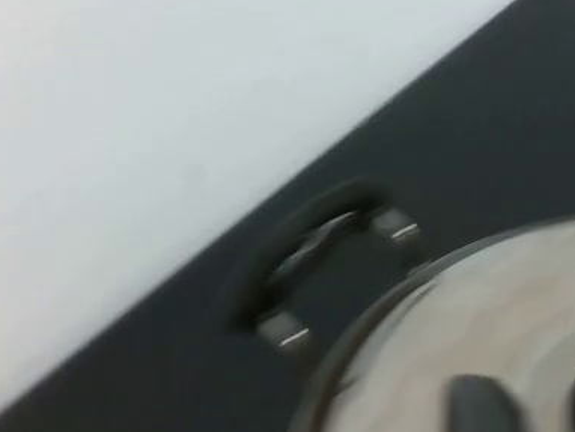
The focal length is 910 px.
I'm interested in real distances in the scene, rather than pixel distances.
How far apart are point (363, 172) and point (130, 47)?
176 mm

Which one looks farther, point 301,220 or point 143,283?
point 143,283

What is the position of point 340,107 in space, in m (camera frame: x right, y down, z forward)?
(0.033, -0.068, 0.569)

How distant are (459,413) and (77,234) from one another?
417 mm

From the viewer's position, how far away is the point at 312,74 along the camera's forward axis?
0.54m

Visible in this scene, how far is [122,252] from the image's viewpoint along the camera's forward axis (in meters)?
0.52

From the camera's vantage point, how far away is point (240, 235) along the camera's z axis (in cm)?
57.2

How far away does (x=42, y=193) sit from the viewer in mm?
468

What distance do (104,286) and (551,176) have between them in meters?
0.27

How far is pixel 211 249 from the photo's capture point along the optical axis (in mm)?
569

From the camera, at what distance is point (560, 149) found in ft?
1.76

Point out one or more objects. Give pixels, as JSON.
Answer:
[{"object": "lid", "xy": [514, 321]}]

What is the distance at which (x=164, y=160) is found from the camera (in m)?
0.50

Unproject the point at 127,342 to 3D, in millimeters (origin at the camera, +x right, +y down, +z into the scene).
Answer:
(-96, 76, 541)

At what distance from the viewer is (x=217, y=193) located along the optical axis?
0.54 metres

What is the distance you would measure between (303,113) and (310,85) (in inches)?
0.74

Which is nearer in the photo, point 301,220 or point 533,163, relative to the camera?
point 301,220
